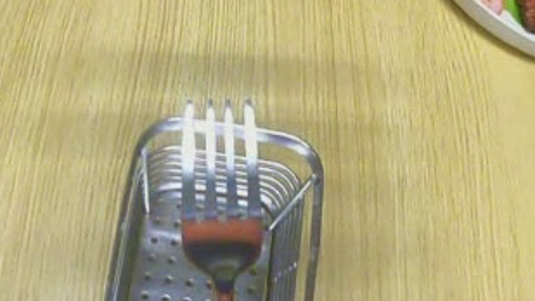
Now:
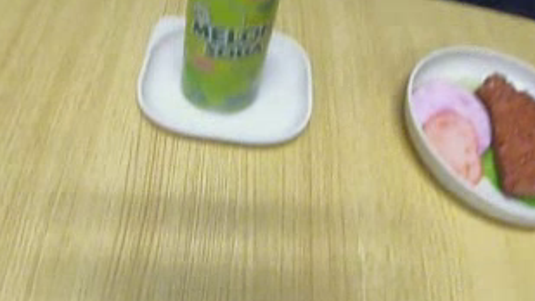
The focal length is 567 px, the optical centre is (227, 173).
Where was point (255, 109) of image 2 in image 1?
out of view
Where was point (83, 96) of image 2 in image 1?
out of view
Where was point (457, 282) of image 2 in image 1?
[483, 112]
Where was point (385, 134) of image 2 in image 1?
out of view
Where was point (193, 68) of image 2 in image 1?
out of view
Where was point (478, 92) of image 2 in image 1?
out of view
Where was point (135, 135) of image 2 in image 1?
out of view
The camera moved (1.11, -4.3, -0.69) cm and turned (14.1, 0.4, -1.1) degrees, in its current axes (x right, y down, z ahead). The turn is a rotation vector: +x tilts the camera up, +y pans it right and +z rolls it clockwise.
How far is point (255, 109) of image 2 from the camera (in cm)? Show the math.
Same point in image 1: out of view, so can't triangulate
Estimated depth ≈ 44.4 cm
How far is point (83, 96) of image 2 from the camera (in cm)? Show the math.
Same point in image 1: out of view, so can't triangulate
Estimated depth ≈ 44.5 cm
